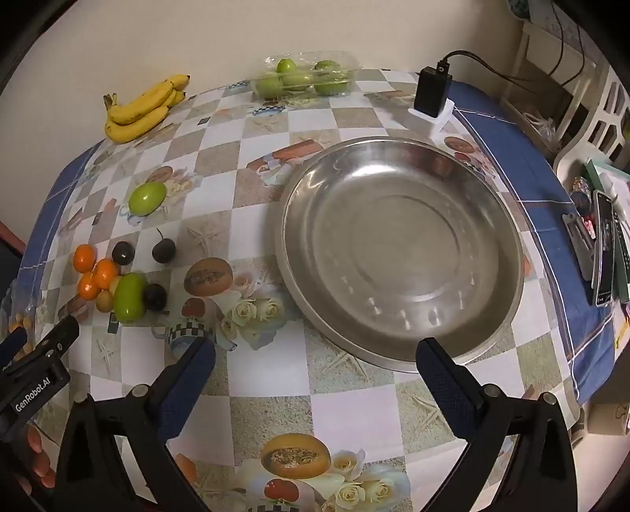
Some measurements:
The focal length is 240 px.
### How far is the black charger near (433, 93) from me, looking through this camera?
21.8 cm

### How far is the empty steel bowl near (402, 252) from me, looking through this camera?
20.8 cm

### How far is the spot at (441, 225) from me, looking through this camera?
21.5 cm

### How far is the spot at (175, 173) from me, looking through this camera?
27.4 cm

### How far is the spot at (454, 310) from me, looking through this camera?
18.4 cm

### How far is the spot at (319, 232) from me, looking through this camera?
21.8 cm

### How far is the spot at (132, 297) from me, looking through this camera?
17.8 cm

